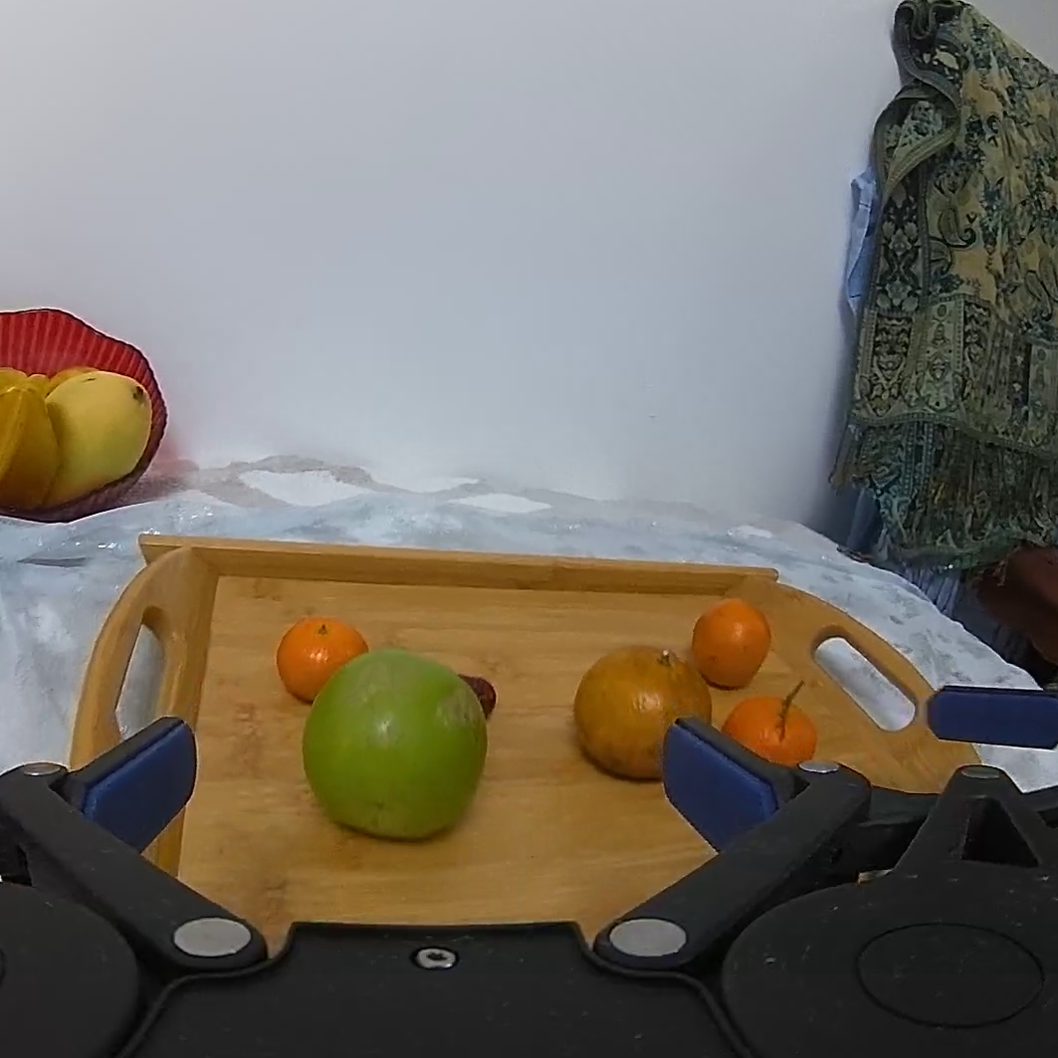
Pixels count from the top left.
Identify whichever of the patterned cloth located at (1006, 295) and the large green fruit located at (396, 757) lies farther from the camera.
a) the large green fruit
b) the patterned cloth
b
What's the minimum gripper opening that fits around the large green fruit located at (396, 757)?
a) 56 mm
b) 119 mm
a
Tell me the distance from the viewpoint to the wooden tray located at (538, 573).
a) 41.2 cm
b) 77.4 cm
a
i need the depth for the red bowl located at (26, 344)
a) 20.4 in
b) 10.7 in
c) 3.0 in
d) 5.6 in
a
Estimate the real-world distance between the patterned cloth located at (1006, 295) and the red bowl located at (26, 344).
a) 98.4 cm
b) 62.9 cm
a
